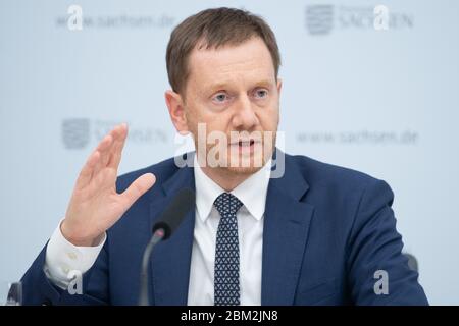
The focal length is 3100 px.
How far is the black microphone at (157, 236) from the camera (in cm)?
433.5
